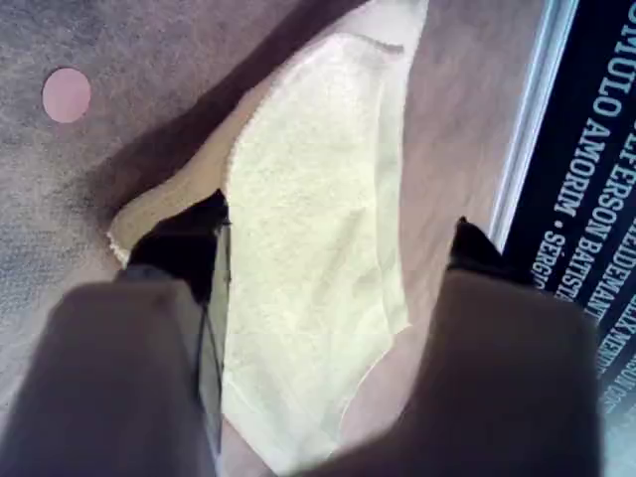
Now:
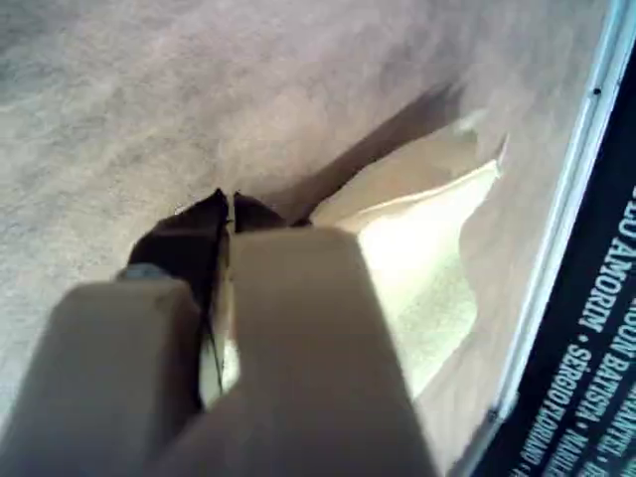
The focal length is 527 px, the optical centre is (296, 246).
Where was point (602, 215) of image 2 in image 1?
[576, 94]
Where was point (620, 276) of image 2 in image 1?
[594, 158]
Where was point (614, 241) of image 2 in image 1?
[589, 122]
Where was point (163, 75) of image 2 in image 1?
out of view
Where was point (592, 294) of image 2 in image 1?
[567, 178]
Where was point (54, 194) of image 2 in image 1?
out of view
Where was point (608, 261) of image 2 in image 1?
[582, 143]
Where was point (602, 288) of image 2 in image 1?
[576, 172]
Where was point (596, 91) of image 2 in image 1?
out of view
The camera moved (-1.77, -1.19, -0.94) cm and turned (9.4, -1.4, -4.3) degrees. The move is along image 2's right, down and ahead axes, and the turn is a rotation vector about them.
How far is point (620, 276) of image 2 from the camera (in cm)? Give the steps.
In image 1: (594, 158)
Lens distortion: small
With the camera's turn undone = (594, 158) rotated by (-9.4, 1.4, 4.3) degrees = (611, 268)
Shift in x = 611 - 620 = -9 px, too small to triangulate
Estimated depth ≈ 61.5 cm
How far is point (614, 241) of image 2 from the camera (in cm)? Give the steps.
In image 1: (589, 122)
Lens distortion: small
With the camera's turn undone = (589, 122) rotated by (-9.4, 1.4, 4.3) degrees = (605, 232)
Shift in x = 605 - 614 = -9 px, too small to triangulate
Estimated depth ≈ 59.2 cm
